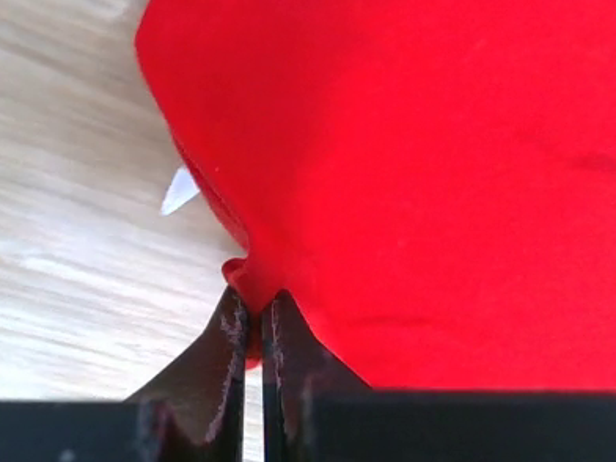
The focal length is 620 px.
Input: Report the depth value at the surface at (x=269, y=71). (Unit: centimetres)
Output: 16.7 cm
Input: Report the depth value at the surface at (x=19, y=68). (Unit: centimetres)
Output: 14.9 cm
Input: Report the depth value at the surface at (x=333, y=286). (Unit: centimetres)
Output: 20.4 cm
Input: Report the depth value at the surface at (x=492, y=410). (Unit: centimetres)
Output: 3.5 cm
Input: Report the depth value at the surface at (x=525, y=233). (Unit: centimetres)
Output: 21.8 cm
